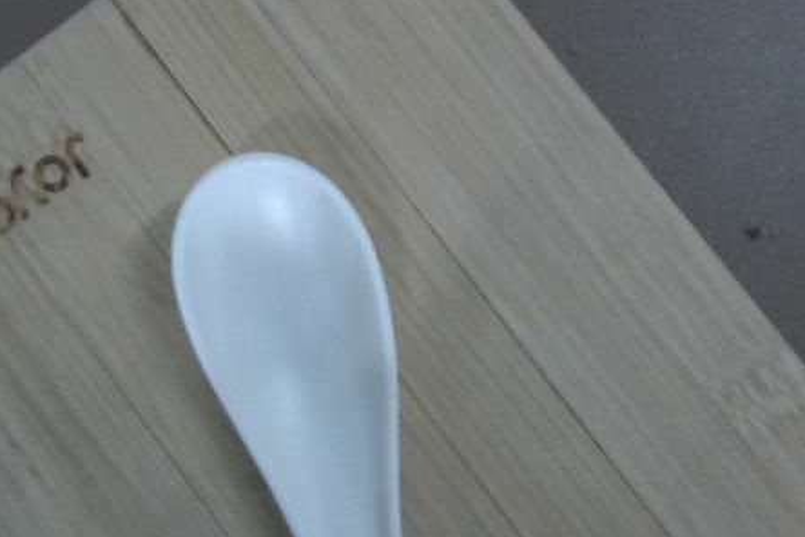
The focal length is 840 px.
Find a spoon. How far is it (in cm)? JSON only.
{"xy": [285, 303], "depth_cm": 15.2}
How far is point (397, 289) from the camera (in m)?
0.165
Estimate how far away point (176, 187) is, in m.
0.167
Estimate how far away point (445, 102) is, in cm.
16.8
